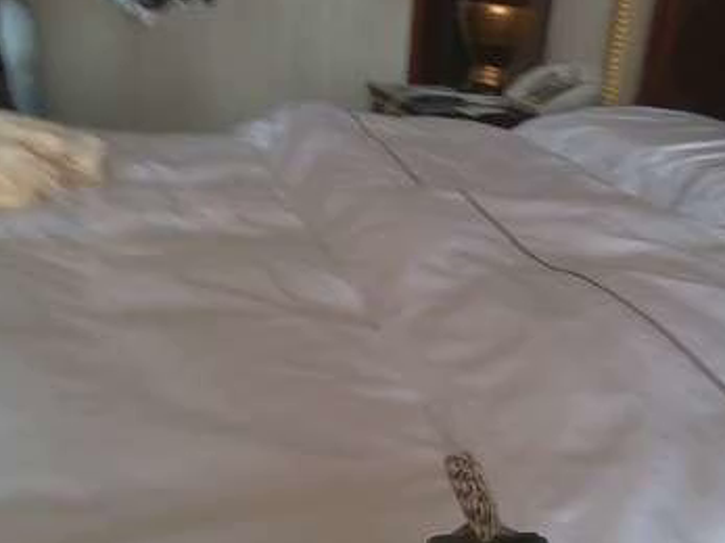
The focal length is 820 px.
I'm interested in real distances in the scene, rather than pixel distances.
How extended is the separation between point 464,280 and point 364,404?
0.624 ft

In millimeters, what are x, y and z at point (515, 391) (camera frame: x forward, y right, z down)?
(560, 106, 84)

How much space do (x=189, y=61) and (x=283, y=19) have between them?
416mm

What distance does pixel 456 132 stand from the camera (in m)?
1.461

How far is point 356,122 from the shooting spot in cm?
139.8

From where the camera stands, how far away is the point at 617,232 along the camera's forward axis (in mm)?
848

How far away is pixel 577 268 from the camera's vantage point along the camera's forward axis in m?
0.765

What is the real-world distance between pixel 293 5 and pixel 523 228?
2.843m

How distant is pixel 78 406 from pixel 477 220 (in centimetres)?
47.1

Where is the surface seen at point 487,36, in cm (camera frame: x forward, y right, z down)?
(236.1, 35.7, -65.8)

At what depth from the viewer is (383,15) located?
360.3cm

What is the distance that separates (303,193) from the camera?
1169 mm

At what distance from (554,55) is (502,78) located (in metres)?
0.227

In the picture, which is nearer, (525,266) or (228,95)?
(525,266)

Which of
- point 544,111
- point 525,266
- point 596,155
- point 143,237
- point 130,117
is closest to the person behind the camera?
point 525,266

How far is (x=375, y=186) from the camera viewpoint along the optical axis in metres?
1.057

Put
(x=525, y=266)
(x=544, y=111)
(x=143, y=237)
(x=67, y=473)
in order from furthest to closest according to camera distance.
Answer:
1. (x=544, y=111)
2. (x=143, y=237)
3. (x=525, y=266)
4. (x=67, y=473)

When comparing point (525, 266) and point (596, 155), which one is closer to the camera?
point (525, 266)

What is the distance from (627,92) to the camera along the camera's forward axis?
2147 mm

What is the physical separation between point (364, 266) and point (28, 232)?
1.364 feet

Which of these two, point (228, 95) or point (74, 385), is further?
point (228, 95)

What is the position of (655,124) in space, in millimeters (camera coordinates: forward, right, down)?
(1615, 582, -293)

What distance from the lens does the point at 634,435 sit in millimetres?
493
